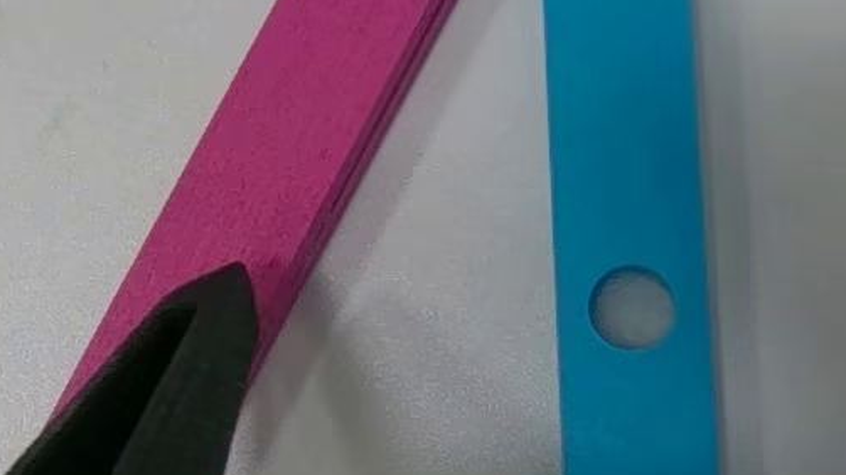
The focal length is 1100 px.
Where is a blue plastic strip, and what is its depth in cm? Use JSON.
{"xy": [641, 418], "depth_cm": 12.7}
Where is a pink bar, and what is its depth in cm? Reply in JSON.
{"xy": [273, 169], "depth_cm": 13.4}
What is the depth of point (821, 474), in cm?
13.3
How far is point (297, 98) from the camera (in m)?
0.14
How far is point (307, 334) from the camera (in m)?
0.14
